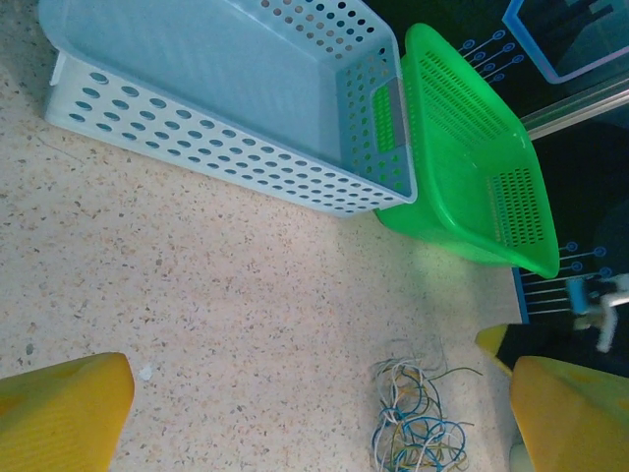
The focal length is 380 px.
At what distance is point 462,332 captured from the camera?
1.692 feet

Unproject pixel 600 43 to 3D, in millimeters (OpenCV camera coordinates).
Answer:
(445, -299, 591)

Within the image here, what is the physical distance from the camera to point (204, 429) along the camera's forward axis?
251 mm

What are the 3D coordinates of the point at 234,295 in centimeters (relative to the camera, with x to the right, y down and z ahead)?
(-6.1, 4.6, 29.2)

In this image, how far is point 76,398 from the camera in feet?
0.244

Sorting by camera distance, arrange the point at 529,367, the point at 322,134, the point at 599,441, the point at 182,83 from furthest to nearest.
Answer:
the point at 322,134, the point at 182,83, the point at 529,367, the point at 599,441

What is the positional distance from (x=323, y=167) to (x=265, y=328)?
134 mm

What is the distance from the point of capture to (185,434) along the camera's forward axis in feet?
0.793

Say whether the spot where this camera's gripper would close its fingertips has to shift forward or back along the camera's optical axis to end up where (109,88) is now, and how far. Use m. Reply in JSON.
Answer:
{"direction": "forward", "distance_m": 0.102}

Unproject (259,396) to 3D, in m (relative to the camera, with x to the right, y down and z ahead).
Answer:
(-0.041, 0.120, 0.284)

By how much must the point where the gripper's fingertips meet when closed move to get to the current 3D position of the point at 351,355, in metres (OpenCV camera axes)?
(0.034, 0.079, 0.268)

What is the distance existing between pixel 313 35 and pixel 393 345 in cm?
34.3

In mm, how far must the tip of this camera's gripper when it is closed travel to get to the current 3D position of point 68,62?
184

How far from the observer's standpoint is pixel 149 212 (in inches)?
10.35

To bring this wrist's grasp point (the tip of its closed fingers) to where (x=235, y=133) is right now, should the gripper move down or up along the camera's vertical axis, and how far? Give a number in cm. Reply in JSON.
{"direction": "up", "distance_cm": 9.7}

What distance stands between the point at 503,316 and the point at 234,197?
0.510 m

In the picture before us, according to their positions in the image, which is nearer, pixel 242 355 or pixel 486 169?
pixel 242 355

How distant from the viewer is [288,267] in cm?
33.6

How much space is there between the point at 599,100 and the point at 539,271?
1.295 feet

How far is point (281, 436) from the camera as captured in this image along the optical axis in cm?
28.8

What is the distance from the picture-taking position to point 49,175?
22.6 cm

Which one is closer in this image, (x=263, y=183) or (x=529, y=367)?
(x=529, y=367)

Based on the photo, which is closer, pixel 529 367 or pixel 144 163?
pixel 529 367

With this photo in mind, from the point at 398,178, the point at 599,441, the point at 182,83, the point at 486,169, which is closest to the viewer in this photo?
the point at 599,441

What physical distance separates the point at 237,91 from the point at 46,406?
1.047 feet

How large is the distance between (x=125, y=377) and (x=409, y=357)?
0.375m

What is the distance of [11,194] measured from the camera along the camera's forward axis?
211 mm
